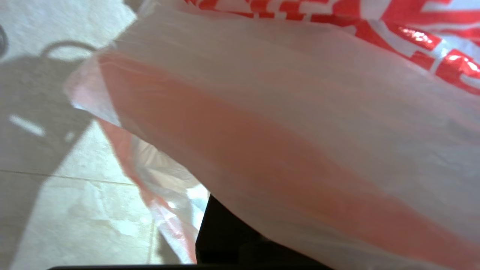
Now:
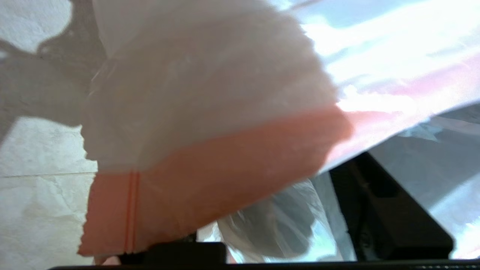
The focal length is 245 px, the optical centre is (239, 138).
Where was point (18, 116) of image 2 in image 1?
[82, 126]
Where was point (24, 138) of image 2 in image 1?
[83, 146]
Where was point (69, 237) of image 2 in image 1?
[101, 241]
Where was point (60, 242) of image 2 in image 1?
[92, 244]
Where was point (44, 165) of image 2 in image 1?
[94, 172]
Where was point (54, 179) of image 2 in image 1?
[99, 185]
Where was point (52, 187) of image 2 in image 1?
[96, 192]
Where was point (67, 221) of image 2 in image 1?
[102, 225]
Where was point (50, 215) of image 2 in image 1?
[89, 217]
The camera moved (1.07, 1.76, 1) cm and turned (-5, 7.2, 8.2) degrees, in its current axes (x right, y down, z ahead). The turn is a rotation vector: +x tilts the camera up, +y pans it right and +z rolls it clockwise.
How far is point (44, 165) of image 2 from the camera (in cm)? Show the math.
In image 1: (94, 172)
Lens distortion: small
With the camera's turn undone = (94, 172) rotated by (5, -7.2, -8.2) degrees = (57, 177)
Parallax in x = 57 - 44 = 13 px
Pixels from centre = 57 - 239 = -182 px
Depth = (focal length * move right - pixels from centre * move ahead) / parallax = (245 * 1.07 - (-182) * 1) / 13 = (262.15 - (-182)) / 13 = 444.15 / 13 = 34.2 cm
